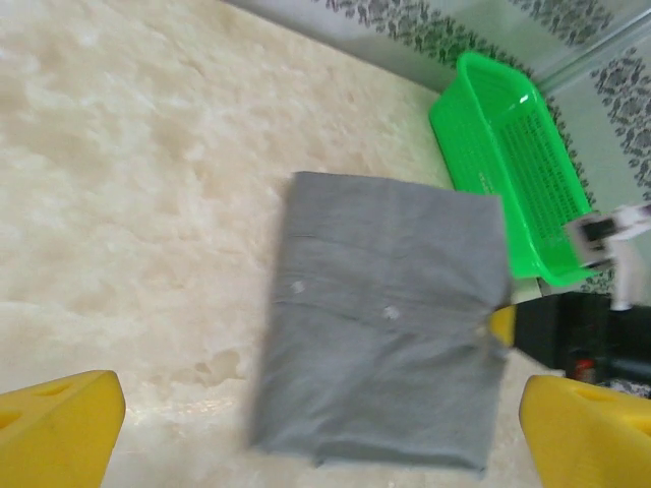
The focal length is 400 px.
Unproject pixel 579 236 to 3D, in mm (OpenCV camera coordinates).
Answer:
(201, -9, 306)

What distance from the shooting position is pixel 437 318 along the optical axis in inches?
14.32

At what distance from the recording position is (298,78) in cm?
51.2

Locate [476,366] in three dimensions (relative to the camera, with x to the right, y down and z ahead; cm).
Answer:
(13.9, 10.5, 35.0)

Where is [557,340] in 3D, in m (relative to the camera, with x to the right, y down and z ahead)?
(0.182, 0.071, 0.302)

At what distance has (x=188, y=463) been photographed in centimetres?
29.7

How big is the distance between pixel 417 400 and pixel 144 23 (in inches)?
17.65

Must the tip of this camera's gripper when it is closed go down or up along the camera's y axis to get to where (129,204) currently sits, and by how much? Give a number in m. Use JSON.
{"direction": "up", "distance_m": 0.070}

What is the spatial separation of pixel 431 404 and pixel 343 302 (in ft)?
0.374

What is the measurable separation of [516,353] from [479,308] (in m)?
0.280

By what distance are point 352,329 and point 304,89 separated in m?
0.319

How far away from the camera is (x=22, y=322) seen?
268 mm

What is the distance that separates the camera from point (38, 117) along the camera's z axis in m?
0.317

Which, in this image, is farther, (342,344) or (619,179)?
(619,179)

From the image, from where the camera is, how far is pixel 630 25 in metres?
0.647

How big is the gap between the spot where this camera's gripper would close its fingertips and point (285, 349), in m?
0.256

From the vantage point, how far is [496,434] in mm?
503

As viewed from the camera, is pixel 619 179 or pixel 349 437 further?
pixel 619 179

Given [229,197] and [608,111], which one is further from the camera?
[608,111]

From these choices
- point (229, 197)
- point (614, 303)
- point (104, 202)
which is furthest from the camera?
point (229, 197)

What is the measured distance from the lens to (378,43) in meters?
0.617

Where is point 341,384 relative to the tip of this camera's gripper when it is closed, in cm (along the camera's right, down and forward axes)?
(1.8, 8.3, 24.7)

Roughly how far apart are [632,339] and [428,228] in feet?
0.571

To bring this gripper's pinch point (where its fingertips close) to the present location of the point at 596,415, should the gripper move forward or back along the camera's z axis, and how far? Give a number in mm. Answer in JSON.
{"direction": "back", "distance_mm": 23}

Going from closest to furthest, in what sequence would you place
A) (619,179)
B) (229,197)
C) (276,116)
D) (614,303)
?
(614,303) → (229,197) → (276,116) → (619,179)

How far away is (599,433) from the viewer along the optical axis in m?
0.069

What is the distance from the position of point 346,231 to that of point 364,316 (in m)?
0.082
